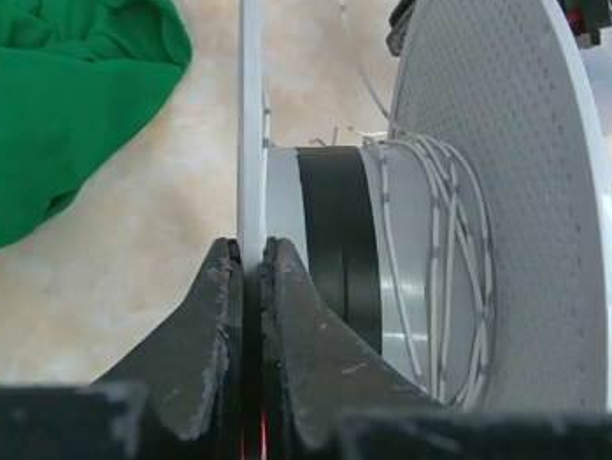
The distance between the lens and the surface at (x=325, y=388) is 8.0 cm.
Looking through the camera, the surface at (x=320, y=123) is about 47.5 cm away.
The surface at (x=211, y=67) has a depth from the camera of 46.7 cm.
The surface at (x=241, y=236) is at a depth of 13.7 cm.
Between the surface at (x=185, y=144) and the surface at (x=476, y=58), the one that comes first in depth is the surface at (x=476, y=58).
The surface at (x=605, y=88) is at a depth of 48.7 cm.
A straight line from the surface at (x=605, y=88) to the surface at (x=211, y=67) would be 25.1 cm long.
